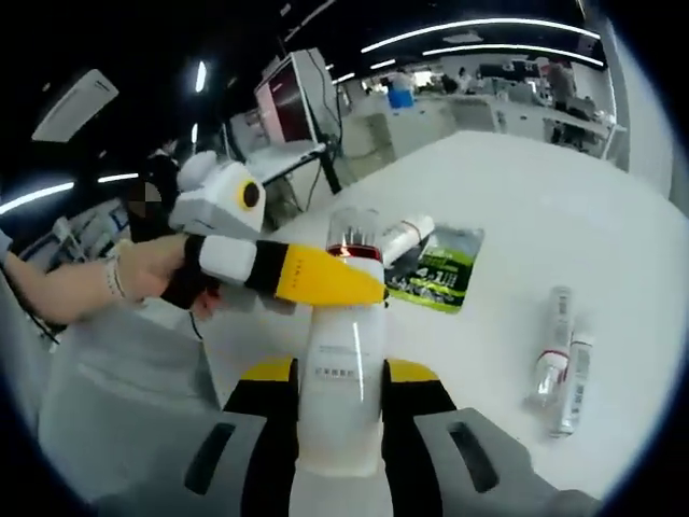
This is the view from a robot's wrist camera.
The bottle near (341, 372) or the spot at pixel (403, 182), farther from camera? Answer in a sentence.
Answer: Of the bottle near (341, 372) and the spot at pixel (403, 182), the more distant from the viewpoint is the spot at pixel (403, 182).
Is the spot at pixel (204, 390) nearer than 12cm to the camera or not? (yes/no)
Answer: No.
Judging by depth only, is the spot at pixel (285, 93) nearer to the viewer than the spot at pixel (463, 319)? (yes/no)
Answer: No.
Guess how far the spot at pixel (375, 117) is from the lens. Answer in a sentence.
Answer: In this image, the depth of the spot at pixel (375, 117) is roughly 277.1cm.
